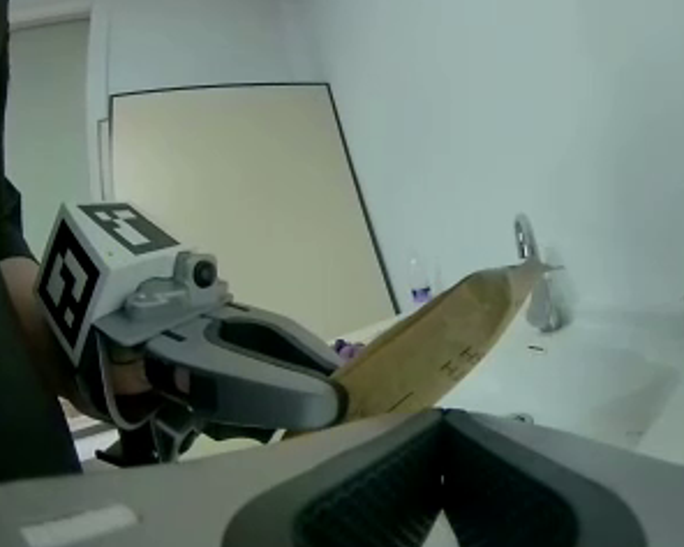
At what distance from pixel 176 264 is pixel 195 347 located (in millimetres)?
63

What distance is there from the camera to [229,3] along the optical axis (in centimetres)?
172.4

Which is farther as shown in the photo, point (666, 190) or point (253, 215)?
point (253, 215)

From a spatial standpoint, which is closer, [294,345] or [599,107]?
[294,345]

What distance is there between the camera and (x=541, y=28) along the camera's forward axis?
0.532 metres

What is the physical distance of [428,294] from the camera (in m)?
1.037

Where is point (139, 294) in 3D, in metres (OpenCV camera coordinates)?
(-0.112, 0.013, 0.195)

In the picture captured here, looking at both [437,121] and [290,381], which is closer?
[290,381]

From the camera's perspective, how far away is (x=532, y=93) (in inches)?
23.77

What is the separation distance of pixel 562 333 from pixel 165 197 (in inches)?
53.32

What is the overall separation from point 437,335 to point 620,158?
60.6cm

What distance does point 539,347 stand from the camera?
2.088ft

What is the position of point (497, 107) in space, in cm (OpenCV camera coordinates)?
(34.7, -39.4, 70.1)

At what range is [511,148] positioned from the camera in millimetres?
699

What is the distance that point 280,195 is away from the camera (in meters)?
1.413

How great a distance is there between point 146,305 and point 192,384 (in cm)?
5.0

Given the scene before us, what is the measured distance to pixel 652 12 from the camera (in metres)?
0.326
